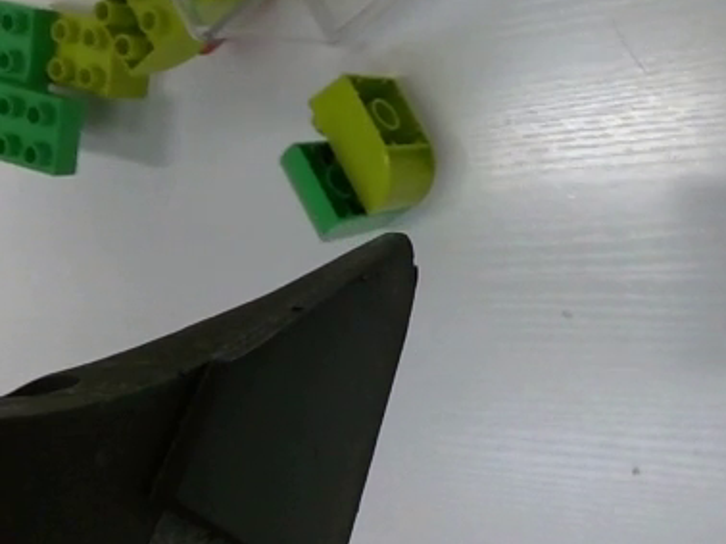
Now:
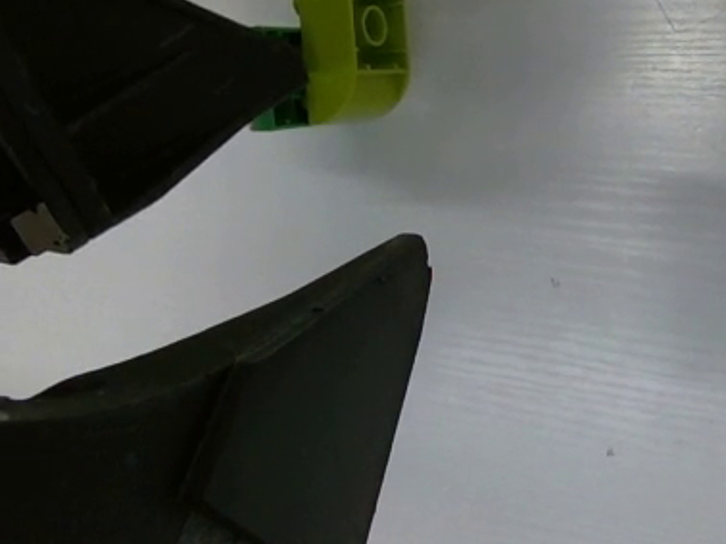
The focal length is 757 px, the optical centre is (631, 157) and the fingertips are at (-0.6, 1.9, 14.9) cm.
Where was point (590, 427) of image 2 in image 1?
[614, 448]
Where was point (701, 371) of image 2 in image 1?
[716, 381]
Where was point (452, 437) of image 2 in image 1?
[481, 476]
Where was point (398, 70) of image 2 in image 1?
[421, 144]
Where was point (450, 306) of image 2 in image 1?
[471, 349]
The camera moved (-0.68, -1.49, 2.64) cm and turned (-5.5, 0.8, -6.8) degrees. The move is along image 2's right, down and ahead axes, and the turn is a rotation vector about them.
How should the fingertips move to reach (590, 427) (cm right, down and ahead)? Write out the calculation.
Same point in image 1: (614, 448)
Lens distortion: small
Without the rotation = (614, 448) rotated by (5.5, -0.8, 6.8) degrees = (575, 363)
Disparity in y = 363 − 427 = -64 px
Pixels from centre = 363 − 157 = 206 px
Depth = (focal length × move down − pixels from centre × move ahead) / disparity = (757 × (-1.49) − 206 × 2.64) / (-64) = (-1127.93 − 543.84) / (-64) = -1671.77 / (-64) = 26.1 cm
Right of the camera = (x − centre x) × depth / focal length = (590 − 631) × 26.1 / 757 = -1.4 cm
Down from the camera = (y − centre y) × depth / focal length = (427 − 157) × 26.1 / 757 = 9.3 cm
Offset = (right, down, depth) − fingertips = (-1.4, 9.3, 26.1) − (-0.6, 1.9, 14.9) = (-0.8, 7.4, 11.2) cm
Is that point where the fingertips would close? no
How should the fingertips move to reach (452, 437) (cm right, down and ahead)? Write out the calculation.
Same point in image 1: (481, 476)
Lens distortion: small
Without the rotation = (481, 476) rotated by (5.5, -0.8, 6.8) degrees = (444, 375)
Disparity in y = 375 − 437 = -62 px
Pixels from centre = 375 − 157 = 218 px
Depth = (focal length × move down − pixels from centre × move ahead) / disparity = (757 × (-1.49) − 218 × 2.64) / (-62) = (-1127.93 − 575.52) / (-62) = -1703.45 / (-62) = 27.5 cm
Right of the camera = (x − centre x) × depth / focal length = (452 − 631) × 27.5 / 757 = -6.5 cm
Down from the camera = (y − centre y) × depth / focal length = (437 − 157) × 27.5 / 757 = 10.2 cm
Offset = (right, down, depth) − fingertips = (-6.5, 10.2, 27.5) − (-0.6, 1.9, 14.9) = (-5.9, 8.3, 12.6) cm
Is that point where the fingertips would close? no
